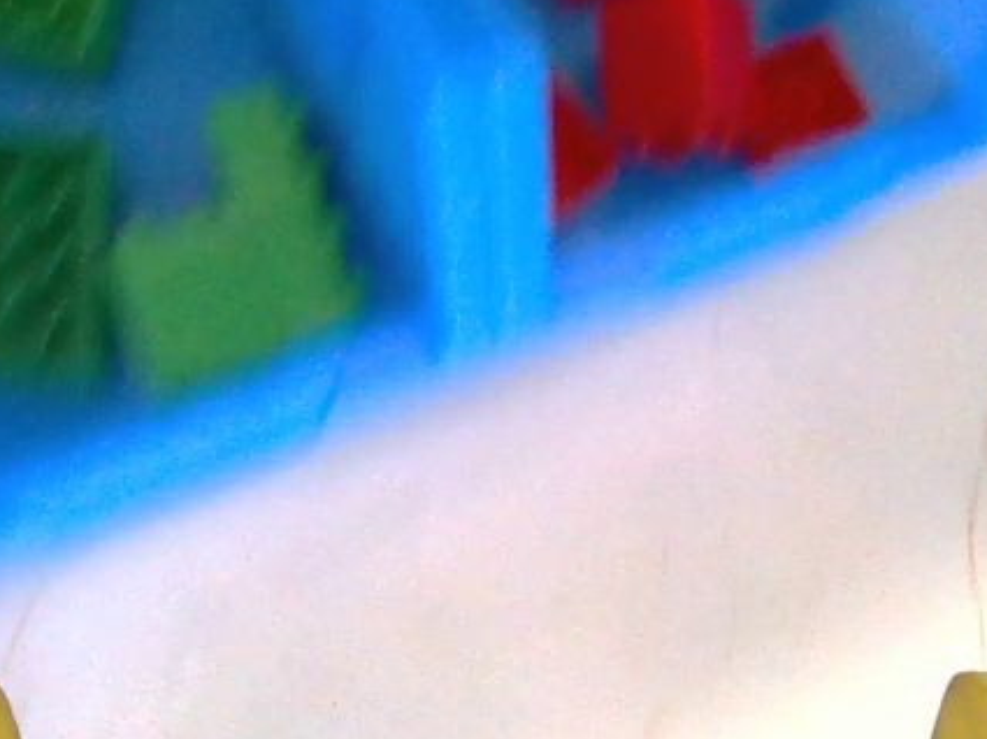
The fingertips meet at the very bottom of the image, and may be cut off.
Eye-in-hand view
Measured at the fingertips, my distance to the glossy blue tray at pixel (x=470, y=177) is ten centimetres.
